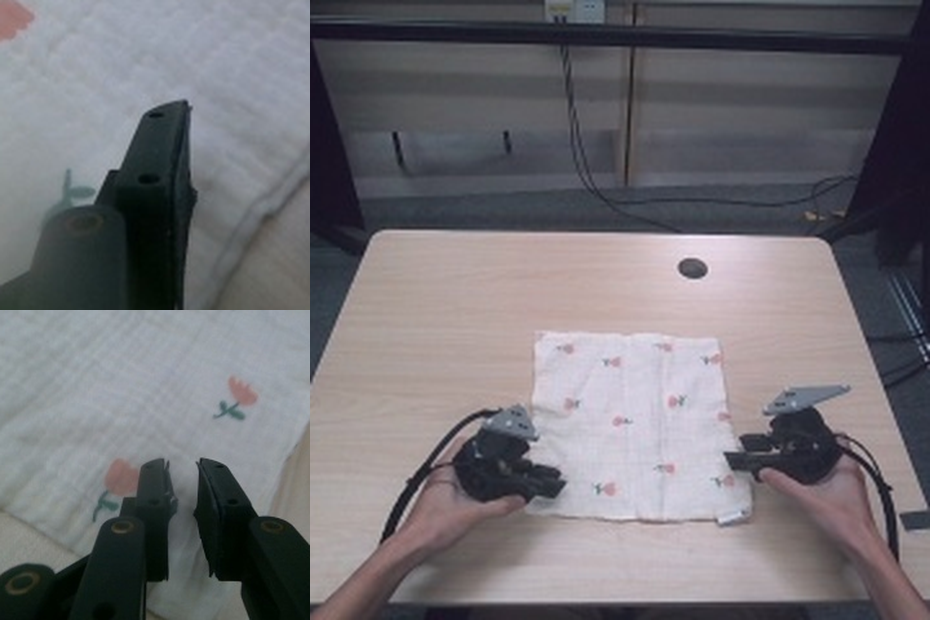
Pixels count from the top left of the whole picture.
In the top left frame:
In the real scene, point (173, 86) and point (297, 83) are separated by 0.03m, point to point.
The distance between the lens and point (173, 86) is 0.13m.
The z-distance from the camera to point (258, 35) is 0.13m.
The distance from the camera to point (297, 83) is 0.12m.
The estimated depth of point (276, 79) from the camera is 0.12m.
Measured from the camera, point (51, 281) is 0.06m away.
